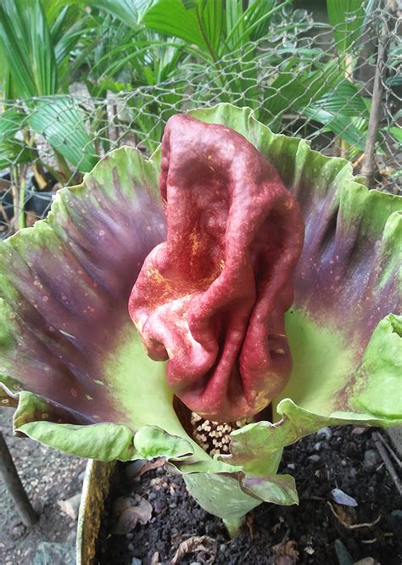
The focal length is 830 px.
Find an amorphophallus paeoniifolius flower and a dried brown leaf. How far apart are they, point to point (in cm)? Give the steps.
Amorphophallus paeoniifolius flower: at (220, 273), depth ~ 58.7 cm
Dried brown leaf: at (196, 548), depth ~ 77.1 cm
Gap across the image ~ 25.4 cm
Depth gap = 77.1 - 58.7 = 18.4 cm
Total distance = sqrt(gap across the image**2 + depth gap**2) = sqrt(25.4**2 + 18.4**2) = 31.4 cm
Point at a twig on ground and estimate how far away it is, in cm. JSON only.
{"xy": [354, 524], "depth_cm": 78.4}
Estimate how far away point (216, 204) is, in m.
0.576
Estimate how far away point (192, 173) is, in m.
0.561
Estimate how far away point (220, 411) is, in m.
0.624
